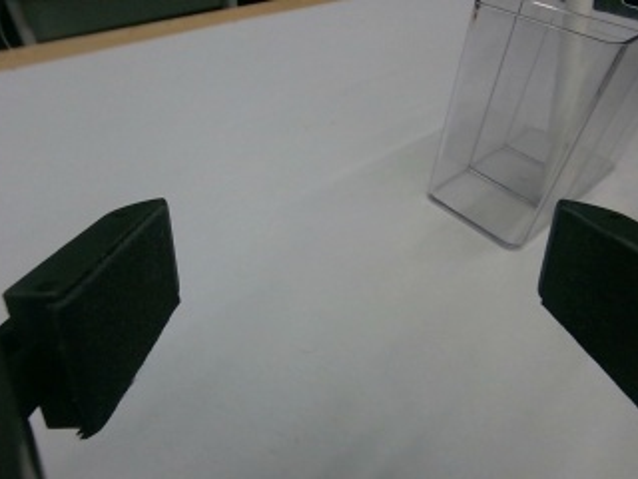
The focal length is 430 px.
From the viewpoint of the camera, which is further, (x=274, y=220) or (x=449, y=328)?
(x=274, y=220)

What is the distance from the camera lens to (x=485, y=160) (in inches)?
8.07

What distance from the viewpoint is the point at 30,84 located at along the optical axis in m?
0.334

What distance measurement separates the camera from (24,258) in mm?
206

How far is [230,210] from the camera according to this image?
0.235m

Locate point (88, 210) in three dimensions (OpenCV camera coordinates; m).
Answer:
(-0.122, -0.015, 0.232)

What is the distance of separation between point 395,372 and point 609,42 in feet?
0.458

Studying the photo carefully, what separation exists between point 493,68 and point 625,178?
0.152 m

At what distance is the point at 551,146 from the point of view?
17.6 centimetres

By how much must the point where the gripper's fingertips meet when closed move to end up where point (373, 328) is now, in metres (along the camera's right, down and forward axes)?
(0.016, 0.042, 0.075)

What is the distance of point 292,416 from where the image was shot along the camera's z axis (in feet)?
0.507

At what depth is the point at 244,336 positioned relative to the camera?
6.97 inches

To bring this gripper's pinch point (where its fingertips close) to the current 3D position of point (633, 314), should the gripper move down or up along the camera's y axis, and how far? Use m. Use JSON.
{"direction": "down", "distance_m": 0.017}

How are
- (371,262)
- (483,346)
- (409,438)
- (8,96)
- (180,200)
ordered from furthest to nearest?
(8,96), (180,200), (371,262), (483,346), (409,438)

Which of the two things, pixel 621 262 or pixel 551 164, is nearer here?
pixel 621 262

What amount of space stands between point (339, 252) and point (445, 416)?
8.9cm

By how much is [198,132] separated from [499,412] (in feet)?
0.789

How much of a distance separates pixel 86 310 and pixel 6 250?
0.184 meters

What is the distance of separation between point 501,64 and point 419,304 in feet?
0.349

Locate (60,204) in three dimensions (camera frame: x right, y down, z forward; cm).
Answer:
(-13.9, -1.9, 23.5)

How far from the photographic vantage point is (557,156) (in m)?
0.177

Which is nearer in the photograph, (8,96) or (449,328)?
(449,328)

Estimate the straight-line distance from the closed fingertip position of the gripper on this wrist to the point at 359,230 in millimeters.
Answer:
119

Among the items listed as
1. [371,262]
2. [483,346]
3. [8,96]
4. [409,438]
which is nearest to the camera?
[409,438]

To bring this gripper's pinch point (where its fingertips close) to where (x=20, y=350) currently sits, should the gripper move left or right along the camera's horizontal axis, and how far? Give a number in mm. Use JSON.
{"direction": "left", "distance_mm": 49}

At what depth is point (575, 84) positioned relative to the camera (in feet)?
0.517

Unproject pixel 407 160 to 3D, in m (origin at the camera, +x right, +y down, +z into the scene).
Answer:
(0.057, -0.050, 0.274)
